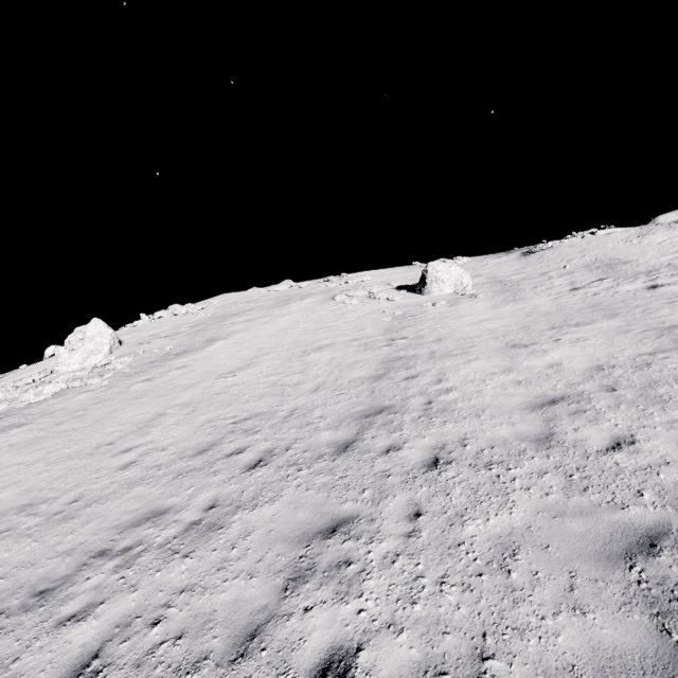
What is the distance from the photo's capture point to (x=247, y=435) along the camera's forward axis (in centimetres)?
964

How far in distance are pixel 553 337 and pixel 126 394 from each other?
17.7 meters

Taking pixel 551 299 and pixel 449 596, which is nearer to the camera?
pixel 449 596

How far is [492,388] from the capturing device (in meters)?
9.28

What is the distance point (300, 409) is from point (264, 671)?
23.2 feet

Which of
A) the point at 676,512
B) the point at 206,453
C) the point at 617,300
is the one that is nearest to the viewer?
the point at 676,512

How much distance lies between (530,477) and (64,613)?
760 cm

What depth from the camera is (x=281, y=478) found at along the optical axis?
7.26 metres

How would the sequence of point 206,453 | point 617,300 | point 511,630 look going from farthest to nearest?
point 617,300
point 206,453
point 511,630

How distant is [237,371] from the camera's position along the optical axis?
15297 mm

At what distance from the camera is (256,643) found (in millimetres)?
4020

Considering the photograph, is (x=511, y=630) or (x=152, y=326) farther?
(x=152, y=326)

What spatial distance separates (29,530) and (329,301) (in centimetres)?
2011

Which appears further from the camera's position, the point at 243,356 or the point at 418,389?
the point at 243,356

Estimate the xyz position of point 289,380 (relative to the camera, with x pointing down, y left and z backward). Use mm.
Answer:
(1620, 1907, -13125)

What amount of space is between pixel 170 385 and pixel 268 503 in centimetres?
1085

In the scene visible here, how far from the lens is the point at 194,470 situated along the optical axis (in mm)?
8406

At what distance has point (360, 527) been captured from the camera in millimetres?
5426

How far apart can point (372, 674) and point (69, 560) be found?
6050 millimetres

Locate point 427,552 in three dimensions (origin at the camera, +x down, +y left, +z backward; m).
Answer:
(2.96, -1.23, -4.70)

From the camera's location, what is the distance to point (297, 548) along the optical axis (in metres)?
5.29

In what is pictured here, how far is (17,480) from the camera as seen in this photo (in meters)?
9.93

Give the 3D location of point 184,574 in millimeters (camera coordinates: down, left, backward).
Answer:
(3680, 2407, -5293)
